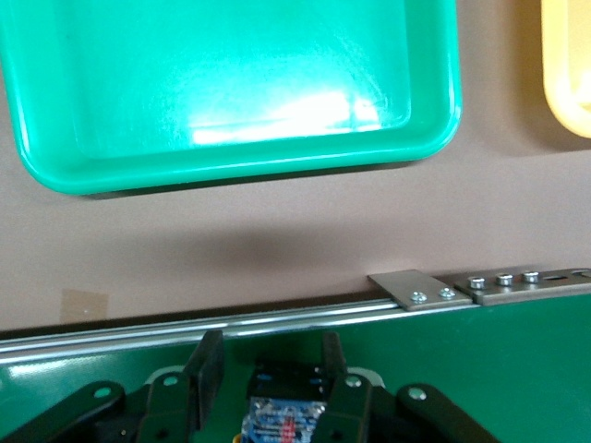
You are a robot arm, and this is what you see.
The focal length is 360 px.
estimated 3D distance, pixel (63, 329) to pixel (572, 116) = 341 mm
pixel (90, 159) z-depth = 220 mm
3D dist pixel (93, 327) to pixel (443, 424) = 223 mm
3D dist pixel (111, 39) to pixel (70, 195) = 100 mm
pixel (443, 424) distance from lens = 95 mm
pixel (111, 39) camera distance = 216 mm
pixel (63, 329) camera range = 233 mm
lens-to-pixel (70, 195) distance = 225 mm
